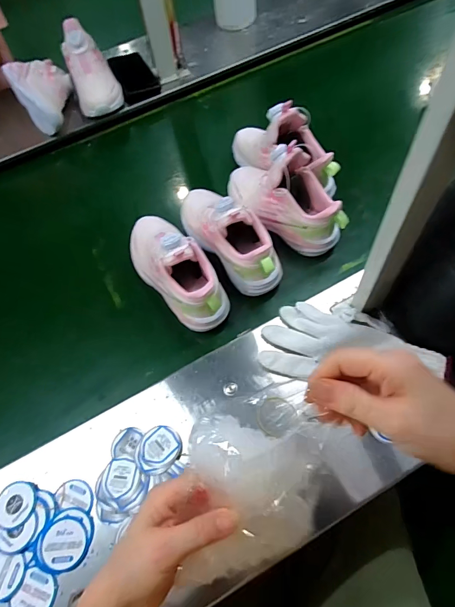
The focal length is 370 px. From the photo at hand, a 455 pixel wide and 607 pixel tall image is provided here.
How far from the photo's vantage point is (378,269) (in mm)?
405

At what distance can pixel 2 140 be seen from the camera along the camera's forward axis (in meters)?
0.745

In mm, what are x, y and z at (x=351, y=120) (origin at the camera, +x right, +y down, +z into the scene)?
(238, -351, 711)

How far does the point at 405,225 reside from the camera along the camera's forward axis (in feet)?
1.107

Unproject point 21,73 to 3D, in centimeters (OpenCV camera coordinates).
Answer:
(-39.1, -43.5, 70.5)

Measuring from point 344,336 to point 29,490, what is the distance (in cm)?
41.5

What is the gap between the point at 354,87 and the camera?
0.684 metres

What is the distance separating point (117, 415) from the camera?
467mm

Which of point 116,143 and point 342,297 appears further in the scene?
point 116,143

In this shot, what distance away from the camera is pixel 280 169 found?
1.677 feet

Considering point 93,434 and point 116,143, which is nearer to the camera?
point 93,434

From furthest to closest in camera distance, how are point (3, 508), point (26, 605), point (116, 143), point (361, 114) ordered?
point (116, 143) → point (361, 114) → point (3, 508) → point (26, 605)

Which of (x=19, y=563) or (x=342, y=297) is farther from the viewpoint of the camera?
(x=342, y=297)

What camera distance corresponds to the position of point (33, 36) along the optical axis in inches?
53.43

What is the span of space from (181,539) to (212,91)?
82.5cm

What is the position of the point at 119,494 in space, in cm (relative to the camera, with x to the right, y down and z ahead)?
(-12.1, 21.4, 41.8)

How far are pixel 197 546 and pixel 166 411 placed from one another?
0.205 meters

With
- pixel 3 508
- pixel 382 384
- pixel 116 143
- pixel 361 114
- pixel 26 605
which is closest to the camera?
pixel 382 384

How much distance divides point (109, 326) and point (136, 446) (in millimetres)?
194

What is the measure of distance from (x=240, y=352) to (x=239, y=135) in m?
0.404

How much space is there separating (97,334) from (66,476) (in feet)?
0.647

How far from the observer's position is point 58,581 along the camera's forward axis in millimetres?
384

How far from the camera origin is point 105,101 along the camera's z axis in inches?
28.31
